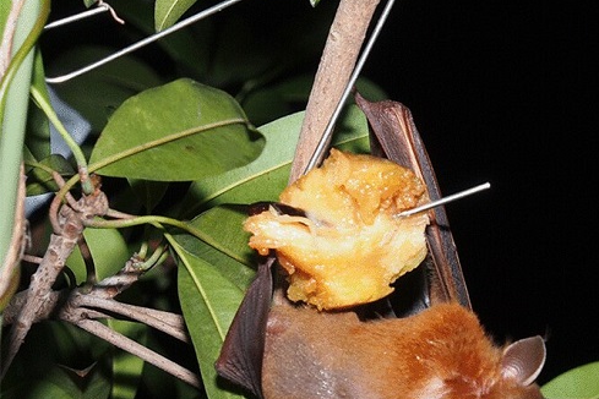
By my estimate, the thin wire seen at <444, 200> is 469mm from the camera.
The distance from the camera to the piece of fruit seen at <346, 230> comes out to 481mm.
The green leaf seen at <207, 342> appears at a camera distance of 507mm.
